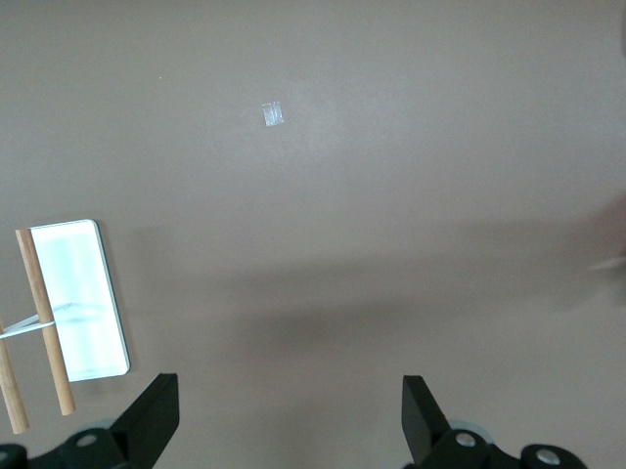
What is the depth value of the tray located at column 84, row 293?
(A) 111.3 cm (B) 56.2 cm
Answer: (B) 56.2 cm
Can you tell how far the spot at pixel column 27, row 246 is from the camera?
(A) 45.4 cm (B) 88.6 cm
Answer: (A) 45.4 cm
Please give distance of the tray located at column 84, row 293 from the spot at pixel column 217, row 78.
(A) 37.1 cm (B) 17.5 cm
Answer: (A) 37.1 cm
